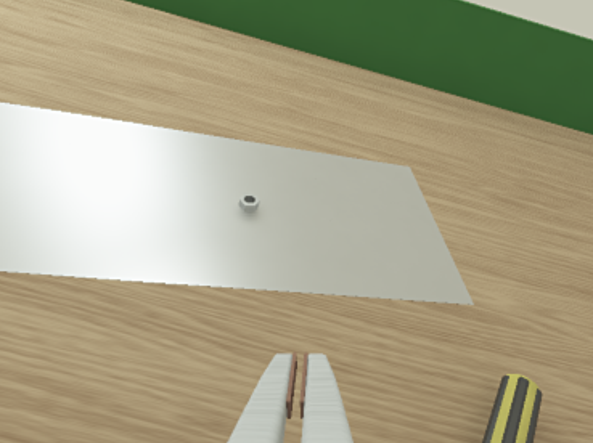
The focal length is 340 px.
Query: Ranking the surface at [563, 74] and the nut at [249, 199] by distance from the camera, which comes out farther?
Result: The surface at [563, 74], it's more distant.
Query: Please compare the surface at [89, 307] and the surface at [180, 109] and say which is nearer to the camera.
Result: The surface at [89, 307] is the nearer one.
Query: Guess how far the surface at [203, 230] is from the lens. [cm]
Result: Around 28.4 centimetres.
